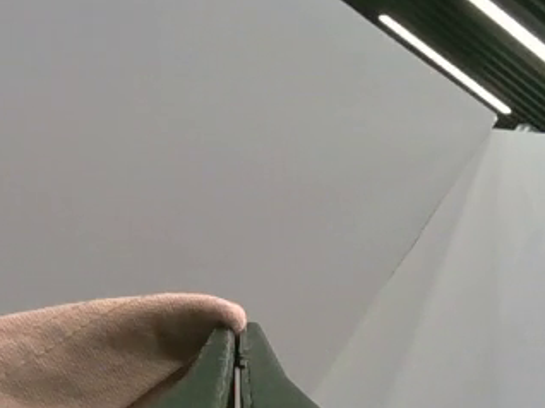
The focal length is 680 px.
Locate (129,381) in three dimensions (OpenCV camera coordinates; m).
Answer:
(-0.030, 0.038, 0.140)

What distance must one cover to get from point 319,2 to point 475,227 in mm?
331

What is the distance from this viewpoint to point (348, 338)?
2.993ft

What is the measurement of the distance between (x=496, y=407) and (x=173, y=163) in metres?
0.45

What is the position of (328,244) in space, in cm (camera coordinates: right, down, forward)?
(7.2, 5.4, 88.5)

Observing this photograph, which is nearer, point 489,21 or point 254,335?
point 254,335

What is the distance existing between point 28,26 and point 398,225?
519 mm

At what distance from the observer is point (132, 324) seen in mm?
140

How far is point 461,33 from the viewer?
312.1 centimetres

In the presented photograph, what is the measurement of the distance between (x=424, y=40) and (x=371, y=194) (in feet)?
8.06

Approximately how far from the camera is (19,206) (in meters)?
0.79

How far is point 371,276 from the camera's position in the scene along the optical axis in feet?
2.97

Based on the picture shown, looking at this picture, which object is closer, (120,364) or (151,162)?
(120,364)

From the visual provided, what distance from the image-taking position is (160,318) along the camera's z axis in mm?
140

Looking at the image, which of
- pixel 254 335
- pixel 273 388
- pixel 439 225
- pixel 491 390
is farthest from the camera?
pixel 439 225

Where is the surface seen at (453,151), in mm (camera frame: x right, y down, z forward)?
(237, -67, 901)

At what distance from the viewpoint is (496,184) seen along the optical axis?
0.85 meters

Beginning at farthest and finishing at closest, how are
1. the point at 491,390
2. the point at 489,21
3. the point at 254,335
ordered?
the point at 489,21 > the point at 491,390 > the point at 254,335

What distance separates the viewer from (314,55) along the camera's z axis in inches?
33.02

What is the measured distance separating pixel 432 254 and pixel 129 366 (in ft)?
2.52

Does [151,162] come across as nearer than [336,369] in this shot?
Yes

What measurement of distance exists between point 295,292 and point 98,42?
394 millimetres

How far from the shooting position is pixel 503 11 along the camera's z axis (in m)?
3.06
